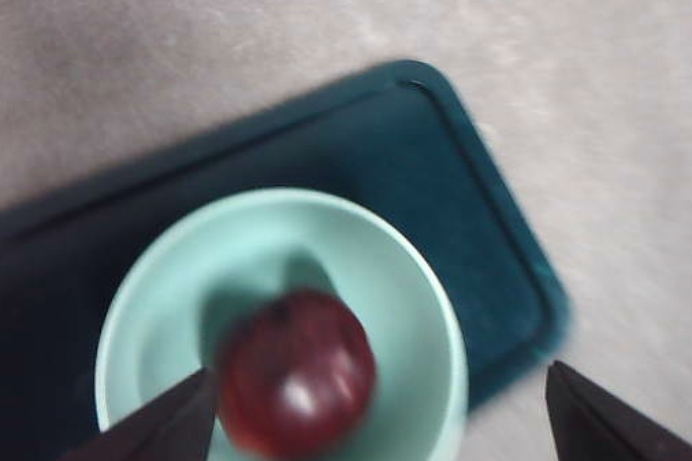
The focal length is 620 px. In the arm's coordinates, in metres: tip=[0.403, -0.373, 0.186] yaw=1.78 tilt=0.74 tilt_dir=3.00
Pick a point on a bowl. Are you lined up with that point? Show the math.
Bowl: at (256, 245)
Going straight down, the gripper lands at: (299, 410)
Offset right in the image: about -0.016 m
Offset up in the image: about 0.070 m
Image right, in the arm's axes = (cos(yaw), sin(yaw)) = (cos(1.78), sin(1.78)) = (-0.208, 0.978)
Image up, in the arm's axes = (-sin(yaw), cos(yaw)) = (-0.978, -0.208)
Move = offset right * image right + offset up * image up = -0.016 * (-0.208, 0.978) + 0.070 * (-0.978, -0.208) = (-0.065, -0.030) m
Target = tip + move = (0.403, -0.373) + (-0.065, -0.030) = (0.338, -0.403) m
Distance to move = sqrt((-0.065)^2 + (-0.030)^2) = 0.072 m
Lined up (within 0.02 m)? 0.072 >= 0.02, so no
